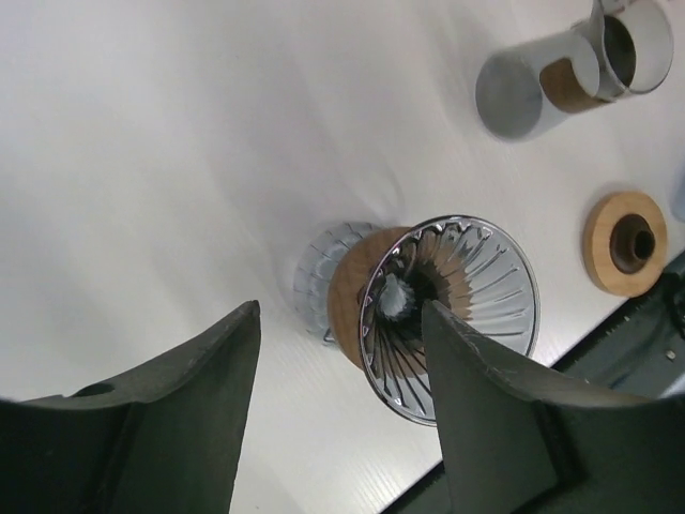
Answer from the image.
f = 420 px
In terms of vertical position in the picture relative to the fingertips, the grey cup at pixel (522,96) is further up.
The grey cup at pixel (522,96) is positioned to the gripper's right.
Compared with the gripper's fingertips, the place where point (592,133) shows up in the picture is higher.
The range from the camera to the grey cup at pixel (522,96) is 0.36 m.
